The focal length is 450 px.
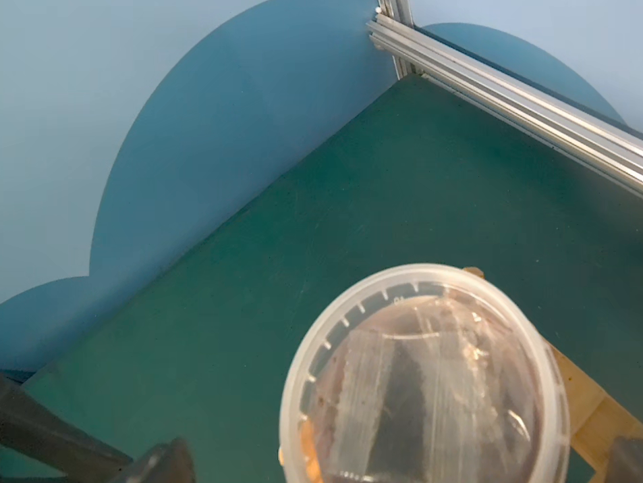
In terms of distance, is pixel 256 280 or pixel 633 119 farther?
pixel 256 280

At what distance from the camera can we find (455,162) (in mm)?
584

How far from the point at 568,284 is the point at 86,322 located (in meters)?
0.648

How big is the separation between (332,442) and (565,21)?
47.8 centimetres

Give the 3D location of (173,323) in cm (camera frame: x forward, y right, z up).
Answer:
(61.1, -17.8, -9.3)

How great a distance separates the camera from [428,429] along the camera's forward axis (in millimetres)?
104

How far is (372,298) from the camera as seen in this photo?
122 millimetres

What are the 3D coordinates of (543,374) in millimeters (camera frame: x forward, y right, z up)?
(96, 50, -28)

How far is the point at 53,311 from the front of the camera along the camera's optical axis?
68.2cm

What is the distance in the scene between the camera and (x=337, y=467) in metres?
0.106

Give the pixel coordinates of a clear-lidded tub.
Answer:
[422,429]

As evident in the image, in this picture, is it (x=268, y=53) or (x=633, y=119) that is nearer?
(x=633, y=119)

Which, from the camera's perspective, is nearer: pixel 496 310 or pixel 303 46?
pixel 496 310

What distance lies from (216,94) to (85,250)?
257 mm

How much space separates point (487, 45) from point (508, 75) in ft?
0.180

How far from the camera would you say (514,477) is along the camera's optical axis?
9.1 centimetres

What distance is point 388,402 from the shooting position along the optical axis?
110mm

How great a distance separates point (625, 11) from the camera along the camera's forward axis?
364mm
